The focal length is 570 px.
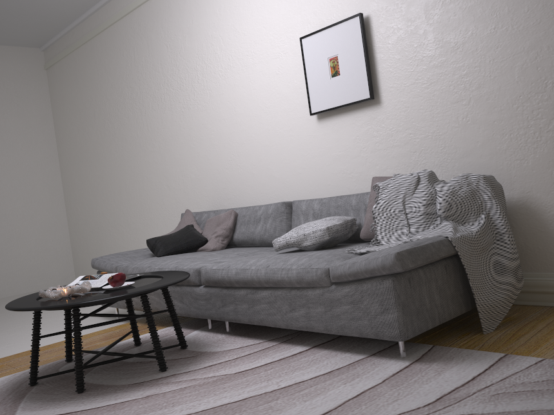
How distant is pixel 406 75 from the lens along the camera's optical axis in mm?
3604

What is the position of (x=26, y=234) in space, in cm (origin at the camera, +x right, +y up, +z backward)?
(-325, -35, -746)

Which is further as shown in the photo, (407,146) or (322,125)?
(322,125)

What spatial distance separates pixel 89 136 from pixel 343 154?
161 inches

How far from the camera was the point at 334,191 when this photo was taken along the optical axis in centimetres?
417

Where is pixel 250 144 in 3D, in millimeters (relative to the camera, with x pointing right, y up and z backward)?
(-223, 530, -4810)

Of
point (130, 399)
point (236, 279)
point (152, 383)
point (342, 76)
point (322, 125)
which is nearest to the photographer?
point (130, 399)

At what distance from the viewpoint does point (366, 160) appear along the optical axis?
12.9 ft

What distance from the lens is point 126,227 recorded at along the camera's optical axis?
660cm

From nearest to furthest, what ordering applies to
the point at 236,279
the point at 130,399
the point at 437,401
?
the point at 437,401
the point at 130,399
the point at 236,279

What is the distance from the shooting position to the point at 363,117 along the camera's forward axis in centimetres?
390

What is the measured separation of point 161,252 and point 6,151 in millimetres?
4145

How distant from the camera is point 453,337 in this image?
9.13 ft

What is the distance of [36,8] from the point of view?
6.30 m

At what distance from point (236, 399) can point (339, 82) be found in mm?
2382

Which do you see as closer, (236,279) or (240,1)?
(236,279)

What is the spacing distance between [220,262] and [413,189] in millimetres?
1339

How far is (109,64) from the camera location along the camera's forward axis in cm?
645

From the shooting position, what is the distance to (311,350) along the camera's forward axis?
2868 millimetres

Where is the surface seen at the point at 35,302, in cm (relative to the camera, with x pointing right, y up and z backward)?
(-119, -47, -284)

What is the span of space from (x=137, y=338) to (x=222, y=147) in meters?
2.13

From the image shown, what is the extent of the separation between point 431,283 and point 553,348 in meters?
0.56

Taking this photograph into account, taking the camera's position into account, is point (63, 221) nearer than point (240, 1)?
No
